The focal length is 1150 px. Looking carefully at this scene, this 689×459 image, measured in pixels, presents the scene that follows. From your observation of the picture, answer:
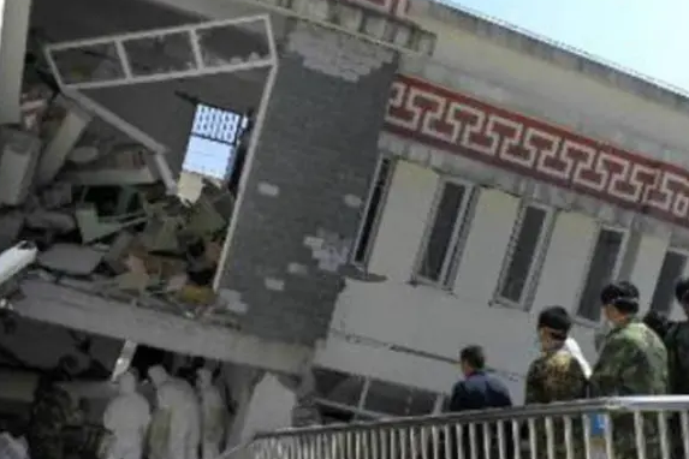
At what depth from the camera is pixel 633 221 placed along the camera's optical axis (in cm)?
1136

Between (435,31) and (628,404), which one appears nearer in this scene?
(628,404)

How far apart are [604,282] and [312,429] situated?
17.7 ft

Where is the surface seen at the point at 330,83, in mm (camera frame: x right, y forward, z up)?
(-118, 9456, 1195)

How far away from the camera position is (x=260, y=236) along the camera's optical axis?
9.43 meters

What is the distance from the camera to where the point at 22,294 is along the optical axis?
356 inches

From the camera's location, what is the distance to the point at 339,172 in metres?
9.58

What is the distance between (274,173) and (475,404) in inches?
138

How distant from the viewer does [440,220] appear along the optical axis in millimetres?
10825

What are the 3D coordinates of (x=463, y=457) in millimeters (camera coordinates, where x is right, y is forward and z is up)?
(566, 5475, -1084)

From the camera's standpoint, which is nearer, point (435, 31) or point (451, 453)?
point (451, 453)

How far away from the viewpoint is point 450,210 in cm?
1087

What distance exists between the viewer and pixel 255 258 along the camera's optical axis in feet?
31.0

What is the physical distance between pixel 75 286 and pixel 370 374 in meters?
2.81

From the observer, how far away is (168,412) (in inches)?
374

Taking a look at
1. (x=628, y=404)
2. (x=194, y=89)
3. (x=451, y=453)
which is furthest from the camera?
(x=194, y=89)

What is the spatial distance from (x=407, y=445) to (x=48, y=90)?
5.16 meters

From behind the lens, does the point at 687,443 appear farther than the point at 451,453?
No

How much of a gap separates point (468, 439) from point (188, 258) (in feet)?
16.0

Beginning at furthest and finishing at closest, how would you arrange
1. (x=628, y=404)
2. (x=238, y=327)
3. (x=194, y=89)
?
1. (x=194, y=89)
2. (x=238, y=327)
3. (x=628, y=404)

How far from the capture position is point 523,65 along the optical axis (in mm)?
10766

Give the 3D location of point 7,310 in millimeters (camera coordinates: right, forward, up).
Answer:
(-2655, 9175, -640)

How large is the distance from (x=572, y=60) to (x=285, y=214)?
332 cm
